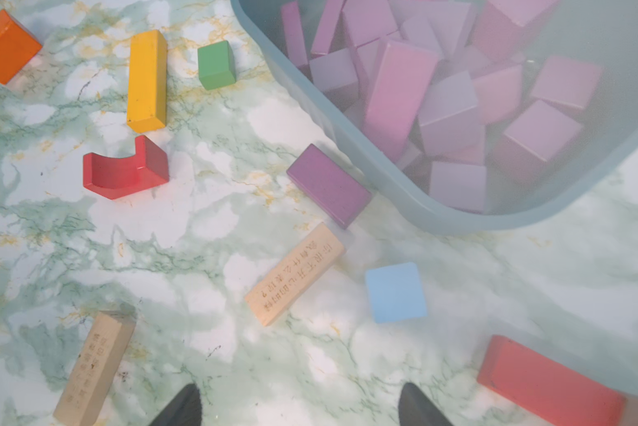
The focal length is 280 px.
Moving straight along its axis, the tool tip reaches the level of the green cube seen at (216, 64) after 0.21 meters.
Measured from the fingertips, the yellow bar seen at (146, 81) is 0.27 meters away.
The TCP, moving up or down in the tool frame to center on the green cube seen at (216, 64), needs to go 0.11 meters up.
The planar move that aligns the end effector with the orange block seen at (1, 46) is 0.30 meters to the left and 0.13 meters up.
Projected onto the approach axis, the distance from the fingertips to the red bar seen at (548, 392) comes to 0.04 meters.
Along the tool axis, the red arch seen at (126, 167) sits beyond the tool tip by 0.17 meters.
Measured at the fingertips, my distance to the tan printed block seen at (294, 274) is 0.10 meters.
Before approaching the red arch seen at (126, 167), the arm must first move 0.14 meters to the left and 0.04 meters up.
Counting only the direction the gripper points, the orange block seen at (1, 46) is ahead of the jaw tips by 0.27 meters.
